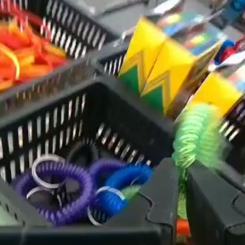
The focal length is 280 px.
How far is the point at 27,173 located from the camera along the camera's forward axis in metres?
0.18

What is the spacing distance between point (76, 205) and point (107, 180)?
0.04 metres

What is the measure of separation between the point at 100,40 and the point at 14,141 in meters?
0.15

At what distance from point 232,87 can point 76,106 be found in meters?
0.11

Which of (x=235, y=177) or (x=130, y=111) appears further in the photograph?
(x=130, y=111)

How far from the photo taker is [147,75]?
219 mm

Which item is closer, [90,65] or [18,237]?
[18,237]

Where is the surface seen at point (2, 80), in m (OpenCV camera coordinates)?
(-0.090, -0.032, 0.223)

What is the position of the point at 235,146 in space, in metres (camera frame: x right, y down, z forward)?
(0.116, 0.025, 0.271)

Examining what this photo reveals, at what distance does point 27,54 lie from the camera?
0.25 meters

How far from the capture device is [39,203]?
0.589 feet

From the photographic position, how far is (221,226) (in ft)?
0.19

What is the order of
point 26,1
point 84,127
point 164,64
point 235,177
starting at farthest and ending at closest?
point 26,1 → point 84,127 → point 164,64 → point 235,177

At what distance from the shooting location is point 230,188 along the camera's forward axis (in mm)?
74

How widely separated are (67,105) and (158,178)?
0.405ft

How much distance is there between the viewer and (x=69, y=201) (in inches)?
7.09

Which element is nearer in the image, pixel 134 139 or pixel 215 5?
pixel 134 139

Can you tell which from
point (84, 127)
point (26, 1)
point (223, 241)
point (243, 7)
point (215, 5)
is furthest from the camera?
point (243, 7)

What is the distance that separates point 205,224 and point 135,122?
14.1 cm

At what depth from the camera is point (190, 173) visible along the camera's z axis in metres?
0.09

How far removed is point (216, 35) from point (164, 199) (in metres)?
0.19

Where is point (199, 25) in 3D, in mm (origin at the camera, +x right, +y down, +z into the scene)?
(63, -80, 220)

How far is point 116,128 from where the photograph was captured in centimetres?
22.1
